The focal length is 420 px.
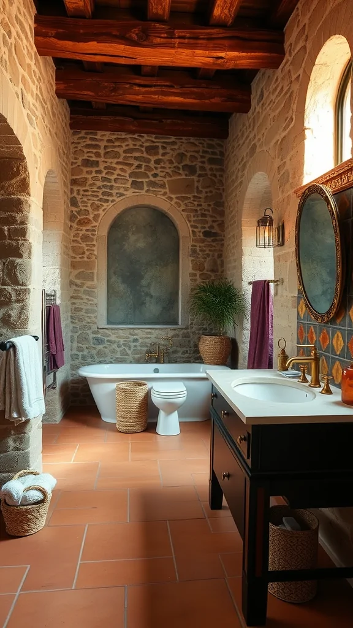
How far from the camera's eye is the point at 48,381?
4.57 metres

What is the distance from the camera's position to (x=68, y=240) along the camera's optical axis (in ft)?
17.7

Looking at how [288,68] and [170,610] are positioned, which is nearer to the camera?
[170,610]

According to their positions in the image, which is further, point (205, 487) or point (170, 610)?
point (205, 487)

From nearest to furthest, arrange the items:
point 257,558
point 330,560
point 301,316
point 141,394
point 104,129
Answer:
point 257,558 < point 330,560 < point 301,316 < point 141,394 < point 104,129

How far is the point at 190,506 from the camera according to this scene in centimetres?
285

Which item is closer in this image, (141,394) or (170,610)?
(170,610)

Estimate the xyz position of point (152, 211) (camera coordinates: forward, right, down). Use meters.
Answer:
(5.86, -0.33, -1.44)

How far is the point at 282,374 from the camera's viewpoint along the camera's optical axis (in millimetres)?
2670

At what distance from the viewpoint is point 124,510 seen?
2.80m

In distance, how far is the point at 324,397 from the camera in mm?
2078

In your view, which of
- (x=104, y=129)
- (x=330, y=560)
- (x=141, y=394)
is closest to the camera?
(x=330, y=560)

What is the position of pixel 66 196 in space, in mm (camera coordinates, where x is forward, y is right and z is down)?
(5180, -1366, -1457)

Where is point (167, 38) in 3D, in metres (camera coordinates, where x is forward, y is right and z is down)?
(3.34, -0.07, -2.21)

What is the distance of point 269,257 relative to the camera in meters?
4.81

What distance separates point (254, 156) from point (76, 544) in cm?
367

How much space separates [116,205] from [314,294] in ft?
12.1

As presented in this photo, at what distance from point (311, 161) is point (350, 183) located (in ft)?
2.66

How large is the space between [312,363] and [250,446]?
0.82m

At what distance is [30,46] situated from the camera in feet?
10.2

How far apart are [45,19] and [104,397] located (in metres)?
3.55

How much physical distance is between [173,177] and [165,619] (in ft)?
16.4

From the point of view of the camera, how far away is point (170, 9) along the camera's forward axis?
3.38 m
